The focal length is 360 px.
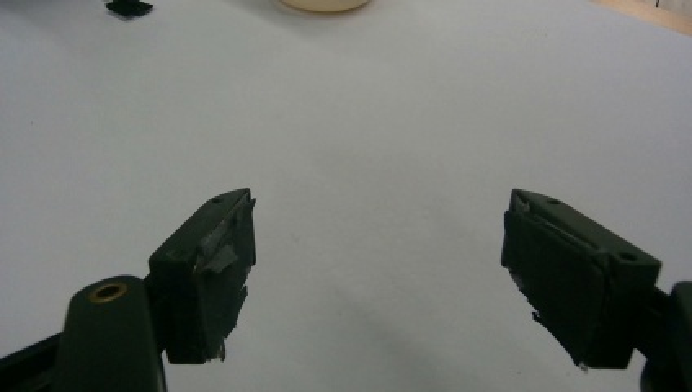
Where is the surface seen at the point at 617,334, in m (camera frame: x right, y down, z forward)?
(0.052, 0.026, 0.067)

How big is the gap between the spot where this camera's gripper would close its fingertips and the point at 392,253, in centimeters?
6.4

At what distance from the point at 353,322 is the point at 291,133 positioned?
0.115 meters

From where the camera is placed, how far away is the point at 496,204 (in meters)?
0.191

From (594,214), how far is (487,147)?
2.65 inches

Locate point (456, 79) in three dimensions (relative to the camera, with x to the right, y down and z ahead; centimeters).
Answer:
(7.8, -8.2, 24.9)

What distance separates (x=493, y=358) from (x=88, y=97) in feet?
0.871

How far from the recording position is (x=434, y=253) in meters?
0.172

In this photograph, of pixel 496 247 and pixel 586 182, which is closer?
pixel 496 247

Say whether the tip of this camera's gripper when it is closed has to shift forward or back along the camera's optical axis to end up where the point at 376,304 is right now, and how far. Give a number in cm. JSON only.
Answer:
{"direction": "forward", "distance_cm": 4.5}

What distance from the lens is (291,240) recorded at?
6.78 inches

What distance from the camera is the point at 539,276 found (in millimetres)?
83

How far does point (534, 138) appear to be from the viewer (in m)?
0.221

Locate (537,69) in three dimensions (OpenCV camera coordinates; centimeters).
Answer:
(14.3, -9.4, 26.3)

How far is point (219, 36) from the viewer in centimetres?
26.3

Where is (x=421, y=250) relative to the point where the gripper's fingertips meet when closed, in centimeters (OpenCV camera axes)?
(2.8, 2.0, 6.1)

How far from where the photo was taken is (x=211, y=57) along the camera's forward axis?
0.248m

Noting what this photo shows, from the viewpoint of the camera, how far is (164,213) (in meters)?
0.177

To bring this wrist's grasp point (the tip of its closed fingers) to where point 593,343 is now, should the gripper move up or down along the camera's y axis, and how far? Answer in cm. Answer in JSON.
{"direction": "down", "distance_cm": 2.2}

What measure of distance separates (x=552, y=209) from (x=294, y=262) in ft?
0.372

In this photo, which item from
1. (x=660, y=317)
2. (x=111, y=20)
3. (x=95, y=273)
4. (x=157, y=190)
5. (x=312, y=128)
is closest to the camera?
(x=660, y=317)

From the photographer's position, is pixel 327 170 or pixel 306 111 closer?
pixel 327 170

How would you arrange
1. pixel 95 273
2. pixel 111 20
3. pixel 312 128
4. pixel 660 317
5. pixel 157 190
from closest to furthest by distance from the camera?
1. pixel 660 317
2. pixel 95 273
3. pixel 157 190
4. pixel 312 128
5. pixel 111 20

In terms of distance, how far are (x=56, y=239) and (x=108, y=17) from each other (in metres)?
0.192

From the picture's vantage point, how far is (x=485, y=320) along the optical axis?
156 millimetres

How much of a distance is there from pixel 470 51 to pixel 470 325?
208 millimetres
